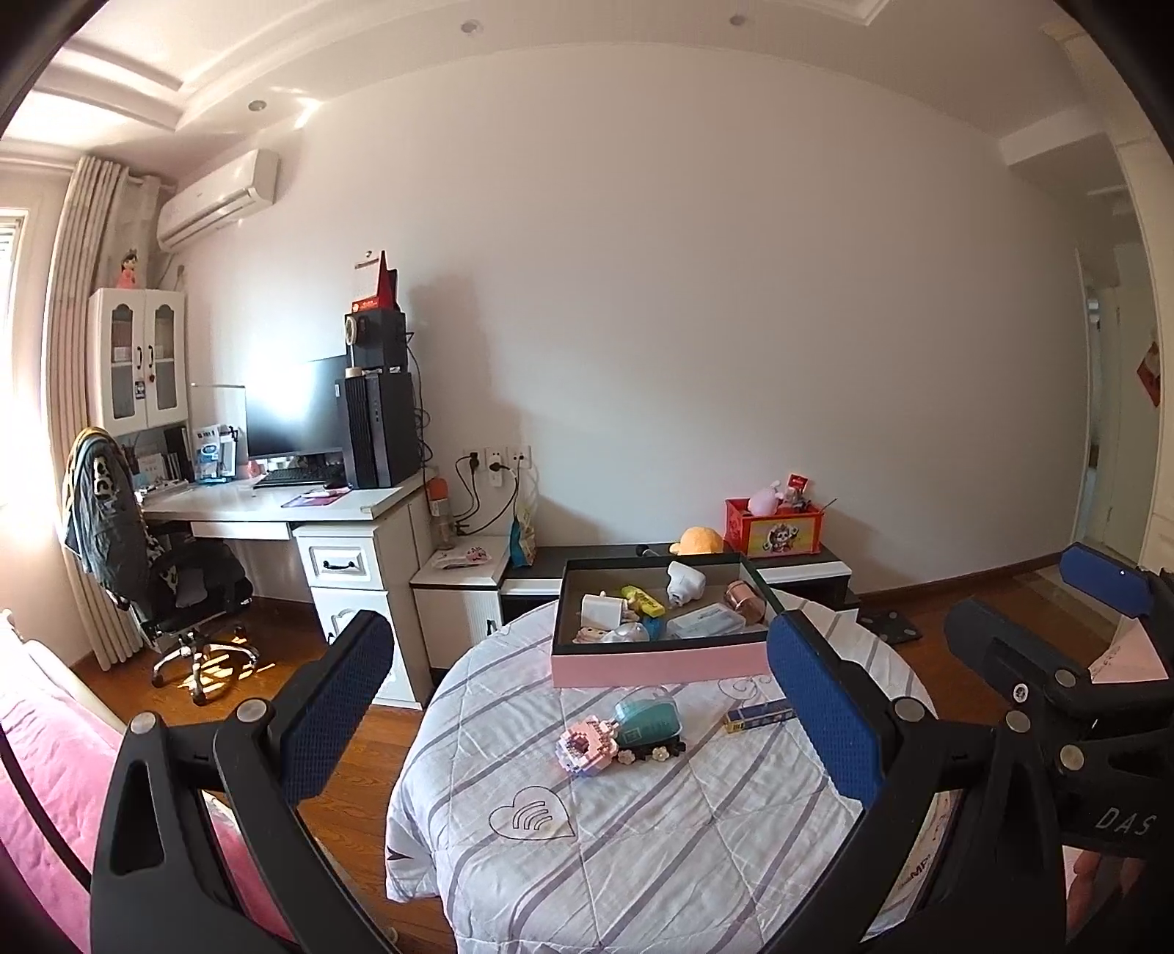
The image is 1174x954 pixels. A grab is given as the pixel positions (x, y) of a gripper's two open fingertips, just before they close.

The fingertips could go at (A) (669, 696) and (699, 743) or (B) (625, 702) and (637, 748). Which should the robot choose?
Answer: B

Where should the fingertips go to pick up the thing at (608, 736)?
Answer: [[608, 710], [631, 762]]

